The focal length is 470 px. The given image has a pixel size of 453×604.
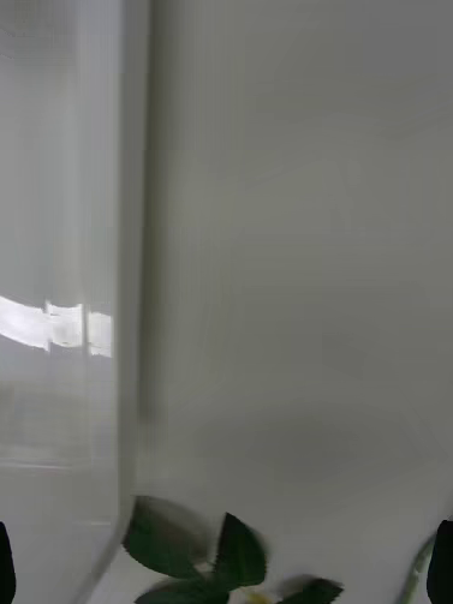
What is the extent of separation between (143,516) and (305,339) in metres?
0.142

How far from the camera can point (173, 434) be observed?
23.9 centimetres

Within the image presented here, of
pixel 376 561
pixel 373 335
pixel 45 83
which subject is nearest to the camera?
pixel 45 83

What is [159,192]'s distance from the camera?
186mm

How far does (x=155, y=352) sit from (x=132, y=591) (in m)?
0.178

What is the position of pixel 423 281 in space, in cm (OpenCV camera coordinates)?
(8.6, -0.9, 20.7)

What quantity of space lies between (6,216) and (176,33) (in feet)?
0.299

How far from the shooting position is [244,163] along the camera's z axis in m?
0.183

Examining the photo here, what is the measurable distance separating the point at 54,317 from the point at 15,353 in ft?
0.085

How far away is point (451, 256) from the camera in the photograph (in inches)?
7.96

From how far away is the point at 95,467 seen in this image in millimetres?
204

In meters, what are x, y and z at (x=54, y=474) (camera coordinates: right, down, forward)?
(-0.082, 0.083, 0.224)

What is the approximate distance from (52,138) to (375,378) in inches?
6.91

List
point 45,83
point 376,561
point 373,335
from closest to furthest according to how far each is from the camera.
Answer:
point 45,83, point 373,335, point 376,561

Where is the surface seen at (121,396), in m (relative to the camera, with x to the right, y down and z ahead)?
(-0.042, 0.038, 0.189)

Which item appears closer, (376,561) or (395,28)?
(395,28)

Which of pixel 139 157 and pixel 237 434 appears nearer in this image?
pixel 139 157

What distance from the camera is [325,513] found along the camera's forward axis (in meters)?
0.267

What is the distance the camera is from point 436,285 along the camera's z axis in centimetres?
20.8

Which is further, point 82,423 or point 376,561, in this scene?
point 376,561

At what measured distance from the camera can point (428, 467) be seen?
25.4cm

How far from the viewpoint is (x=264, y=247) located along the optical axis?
198mm

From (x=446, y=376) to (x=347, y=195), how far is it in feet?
0.348
